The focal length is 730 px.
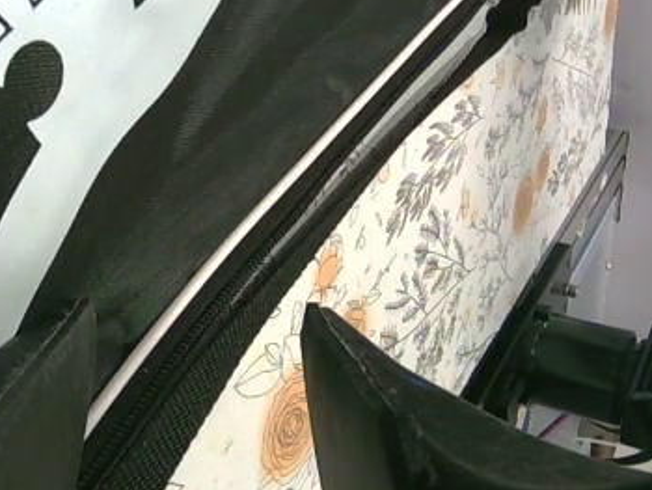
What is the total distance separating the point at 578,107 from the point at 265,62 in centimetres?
42.0

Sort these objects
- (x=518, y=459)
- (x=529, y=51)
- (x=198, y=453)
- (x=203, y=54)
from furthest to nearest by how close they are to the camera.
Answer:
(x=529, y=51), (x=198, y=453), (x=203, y=54), (x=518, y=459)

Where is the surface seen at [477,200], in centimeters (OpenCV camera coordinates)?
(7.5, -2.3, 38.4)

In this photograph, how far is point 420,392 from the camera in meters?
0.101

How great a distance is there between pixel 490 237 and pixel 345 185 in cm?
18.7

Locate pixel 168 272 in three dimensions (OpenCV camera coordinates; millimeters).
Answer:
(-37, 7, 169)

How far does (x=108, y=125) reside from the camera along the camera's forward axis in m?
0.133

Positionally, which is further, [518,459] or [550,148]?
[550,148]

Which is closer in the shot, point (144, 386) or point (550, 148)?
point (144, 386)

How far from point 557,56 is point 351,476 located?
418mm

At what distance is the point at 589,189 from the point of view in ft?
2.090

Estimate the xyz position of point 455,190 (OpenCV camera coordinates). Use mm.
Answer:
(59, -25, 354)

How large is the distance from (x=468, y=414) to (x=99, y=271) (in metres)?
0.085

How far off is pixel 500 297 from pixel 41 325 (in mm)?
364

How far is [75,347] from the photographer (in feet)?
0.415

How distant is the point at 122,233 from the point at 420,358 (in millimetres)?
226

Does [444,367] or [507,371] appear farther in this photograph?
[507,371]

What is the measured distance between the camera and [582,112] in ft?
1.834

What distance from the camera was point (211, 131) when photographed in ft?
0.549

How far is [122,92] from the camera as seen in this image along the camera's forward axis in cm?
13.2

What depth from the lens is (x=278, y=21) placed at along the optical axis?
0.176 metres

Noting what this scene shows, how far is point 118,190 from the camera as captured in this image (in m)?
0.143

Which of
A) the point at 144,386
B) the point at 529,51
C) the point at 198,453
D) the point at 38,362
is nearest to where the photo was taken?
the point at 38,362
